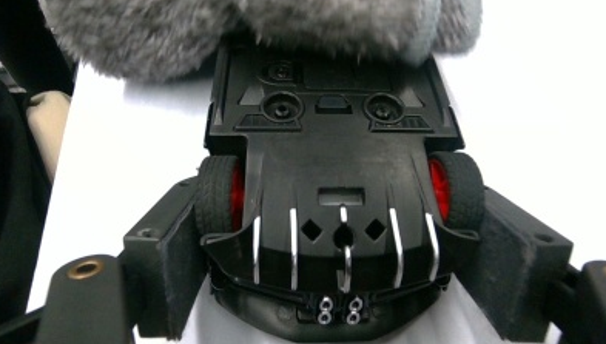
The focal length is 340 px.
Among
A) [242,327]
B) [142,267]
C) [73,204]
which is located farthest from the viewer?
[73,204]

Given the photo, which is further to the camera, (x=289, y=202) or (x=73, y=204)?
(x=73, y=204)

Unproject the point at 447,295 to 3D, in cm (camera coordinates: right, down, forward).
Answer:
(3.8, 3.2, 8.9)

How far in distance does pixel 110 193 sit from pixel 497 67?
161mm

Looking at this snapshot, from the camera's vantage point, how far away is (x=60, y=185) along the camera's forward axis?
0.12 meters

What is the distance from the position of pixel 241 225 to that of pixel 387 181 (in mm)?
33

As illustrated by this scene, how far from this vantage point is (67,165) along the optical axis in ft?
0.41

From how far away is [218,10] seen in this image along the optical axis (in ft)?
0.34

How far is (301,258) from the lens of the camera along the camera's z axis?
2.55 inches

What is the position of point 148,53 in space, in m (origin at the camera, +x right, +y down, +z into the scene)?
(-0.053, -0.041, 0.113)

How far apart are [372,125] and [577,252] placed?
72 mm

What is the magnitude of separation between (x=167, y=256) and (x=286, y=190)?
26mm

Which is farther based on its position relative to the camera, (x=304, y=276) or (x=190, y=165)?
(x=190, y=165)

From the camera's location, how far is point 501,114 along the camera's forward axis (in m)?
0.13

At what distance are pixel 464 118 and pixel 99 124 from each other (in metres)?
0.14

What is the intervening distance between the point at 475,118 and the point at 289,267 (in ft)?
0.33

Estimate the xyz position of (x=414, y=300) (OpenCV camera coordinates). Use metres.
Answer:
(0.027, 0.031, 0.082)

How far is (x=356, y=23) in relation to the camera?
0.09 meters

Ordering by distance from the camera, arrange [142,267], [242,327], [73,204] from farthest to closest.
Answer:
1. [73,204]
2. [242,327]
3. [142,267]

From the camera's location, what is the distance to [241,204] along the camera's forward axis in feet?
0.25

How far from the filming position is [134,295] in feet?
0.20

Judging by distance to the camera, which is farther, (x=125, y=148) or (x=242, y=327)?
(x=125, y=148)

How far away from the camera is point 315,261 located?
0.214 ft
